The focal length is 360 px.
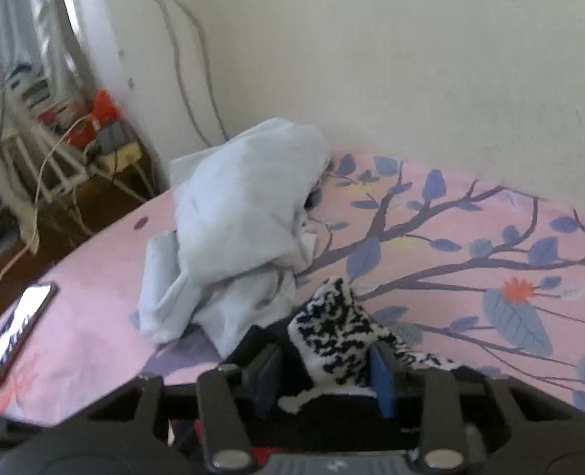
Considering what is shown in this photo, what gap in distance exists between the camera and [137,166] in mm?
664

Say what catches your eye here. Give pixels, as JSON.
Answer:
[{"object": "sweater", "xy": [335, 328]}, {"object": "phone", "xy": [20, 323]}]

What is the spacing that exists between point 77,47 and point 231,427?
1.109 m

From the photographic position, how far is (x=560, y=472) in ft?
0.125

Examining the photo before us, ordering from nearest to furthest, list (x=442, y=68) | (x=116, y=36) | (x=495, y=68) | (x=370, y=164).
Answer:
(x=495, y=68) → (x=442, y=68) → (x=370, y=164) → (x=116, y=36)

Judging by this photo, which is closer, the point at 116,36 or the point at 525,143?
the point at 525,143

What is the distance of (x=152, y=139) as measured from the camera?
0.653 meters

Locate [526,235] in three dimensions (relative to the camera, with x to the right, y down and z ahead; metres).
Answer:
(0.201, -0.006, 0.267)

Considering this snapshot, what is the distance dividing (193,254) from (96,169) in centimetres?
57.0

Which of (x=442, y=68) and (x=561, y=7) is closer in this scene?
(x=561, y=7)

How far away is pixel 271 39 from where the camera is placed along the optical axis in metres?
0.456

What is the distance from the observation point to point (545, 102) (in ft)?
0.760

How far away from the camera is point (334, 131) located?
468 mm

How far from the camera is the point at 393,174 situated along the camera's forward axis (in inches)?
15.72

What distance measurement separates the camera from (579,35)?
0.175 meters

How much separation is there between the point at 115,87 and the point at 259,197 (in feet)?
2.105

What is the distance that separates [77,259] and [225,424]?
0.486 meters

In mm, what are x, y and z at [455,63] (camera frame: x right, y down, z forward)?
(144, -165, 281)
